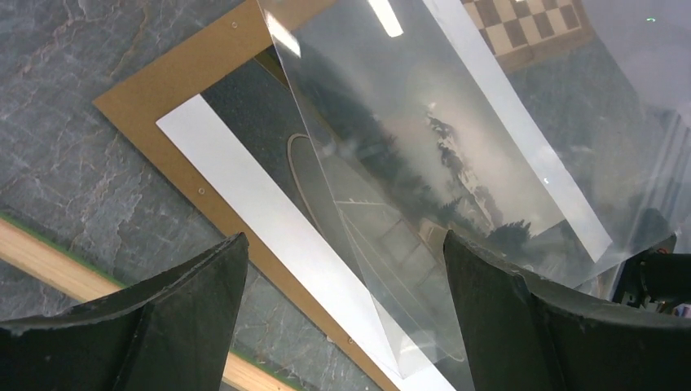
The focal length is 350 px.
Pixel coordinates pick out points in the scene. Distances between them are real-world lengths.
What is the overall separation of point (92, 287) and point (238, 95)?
0.162 metres

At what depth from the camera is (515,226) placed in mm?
368

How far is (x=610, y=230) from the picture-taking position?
43.5 centimetres

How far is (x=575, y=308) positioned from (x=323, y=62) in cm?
27.5

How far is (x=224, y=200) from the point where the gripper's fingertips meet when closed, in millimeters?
147

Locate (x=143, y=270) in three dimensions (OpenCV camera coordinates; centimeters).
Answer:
(-14.3, 5.0, 24.1)

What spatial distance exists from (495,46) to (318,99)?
210 mm

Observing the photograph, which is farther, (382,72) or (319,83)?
(382,72)

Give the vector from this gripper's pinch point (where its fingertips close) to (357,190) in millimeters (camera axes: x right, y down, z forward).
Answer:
(7, -25, 155)

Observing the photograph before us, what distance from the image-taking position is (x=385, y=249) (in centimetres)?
31.1

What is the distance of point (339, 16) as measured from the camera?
30.8 centimetres

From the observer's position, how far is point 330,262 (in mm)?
290

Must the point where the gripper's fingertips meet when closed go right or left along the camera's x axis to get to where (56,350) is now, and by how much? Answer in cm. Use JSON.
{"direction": "left", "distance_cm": 4.2}

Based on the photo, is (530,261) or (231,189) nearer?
(231,189)

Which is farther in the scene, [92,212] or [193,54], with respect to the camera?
[193,54]

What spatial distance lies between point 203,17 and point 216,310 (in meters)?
0.259

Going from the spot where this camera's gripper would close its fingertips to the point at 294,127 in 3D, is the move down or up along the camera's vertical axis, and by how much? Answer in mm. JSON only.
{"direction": "up", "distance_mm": 75}

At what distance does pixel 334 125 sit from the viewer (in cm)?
30.0

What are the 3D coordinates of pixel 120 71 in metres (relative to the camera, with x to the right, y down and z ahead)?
(-0.166, -0.091, 0.251)

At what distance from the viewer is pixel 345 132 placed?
0.996ft

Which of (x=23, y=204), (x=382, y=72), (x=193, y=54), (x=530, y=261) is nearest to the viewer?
(x=23, y=204)

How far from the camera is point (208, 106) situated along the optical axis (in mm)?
263

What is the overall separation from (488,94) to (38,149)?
0.378 m

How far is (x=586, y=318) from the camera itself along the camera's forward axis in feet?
0.207

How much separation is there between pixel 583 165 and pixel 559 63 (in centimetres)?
12.1

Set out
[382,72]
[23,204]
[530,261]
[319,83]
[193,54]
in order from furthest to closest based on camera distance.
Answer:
1. [530,261]
2. [382,72]
3. [319,83]
4. [193,54]
5. [23,204]

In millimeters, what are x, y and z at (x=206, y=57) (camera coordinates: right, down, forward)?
(-109, -106, 265)
